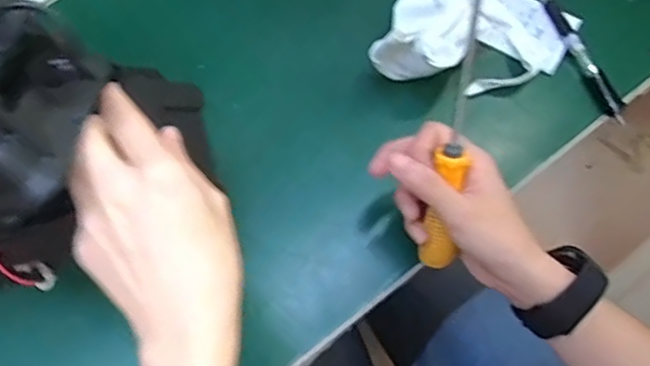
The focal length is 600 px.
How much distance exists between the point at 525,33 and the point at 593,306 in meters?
0.25

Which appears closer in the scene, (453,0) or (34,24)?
(34,24)

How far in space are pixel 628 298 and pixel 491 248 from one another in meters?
1.01

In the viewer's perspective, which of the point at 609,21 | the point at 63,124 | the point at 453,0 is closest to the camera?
the point at 63,124

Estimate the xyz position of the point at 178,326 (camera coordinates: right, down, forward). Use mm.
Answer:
(-73, 71, 297)

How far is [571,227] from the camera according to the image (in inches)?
49.21

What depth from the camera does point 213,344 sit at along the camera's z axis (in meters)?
0.30

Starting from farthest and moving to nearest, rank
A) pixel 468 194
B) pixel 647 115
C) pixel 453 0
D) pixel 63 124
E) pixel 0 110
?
pixel 647 115
pixel 453 0
pixel 468 194
pixel 63 124
pixel 0 110

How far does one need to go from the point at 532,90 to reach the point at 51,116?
0.39m

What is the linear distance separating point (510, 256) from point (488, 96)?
0.571 ft

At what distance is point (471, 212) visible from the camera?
39.7 centimetres

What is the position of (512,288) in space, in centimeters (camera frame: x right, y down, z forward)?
(12.5, 7.1, 41.1)

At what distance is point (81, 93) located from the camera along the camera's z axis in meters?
0.30

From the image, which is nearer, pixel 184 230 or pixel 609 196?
pixel 184 230

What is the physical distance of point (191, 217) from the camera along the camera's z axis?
300mm

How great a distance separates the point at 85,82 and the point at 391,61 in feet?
0.90

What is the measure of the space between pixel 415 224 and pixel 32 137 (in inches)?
9.84

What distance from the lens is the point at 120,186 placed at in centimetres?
29.0

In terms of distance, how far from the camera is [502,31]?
0.54 meters

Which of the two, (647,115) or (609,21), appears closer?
(609,21)

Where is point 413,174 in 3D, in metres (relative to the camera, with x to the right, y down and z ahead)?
(0.057, -0.005, 0.395)

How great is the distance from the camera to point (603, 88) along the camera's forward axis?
0.51m

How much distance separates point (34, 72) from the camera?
0.919ft
